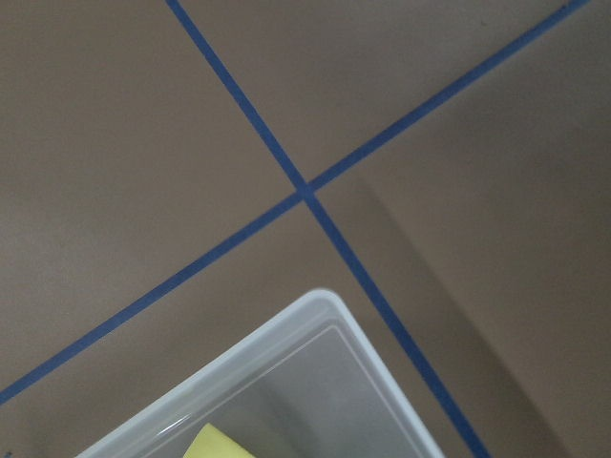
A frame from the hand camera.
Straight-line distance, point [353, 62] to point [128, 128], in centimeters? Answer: 21.2
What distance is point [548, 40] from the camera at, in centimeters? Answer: 36.7
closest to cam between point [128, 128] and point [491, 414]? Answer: point [491, 414]
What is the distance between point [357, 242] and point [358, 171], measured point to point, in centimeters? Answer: 6.0
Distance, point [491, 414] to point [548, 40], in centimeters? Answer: 30.1
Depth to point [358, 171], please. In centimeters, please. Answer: 36.7
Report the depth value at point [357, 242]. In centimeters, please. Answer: 35.4
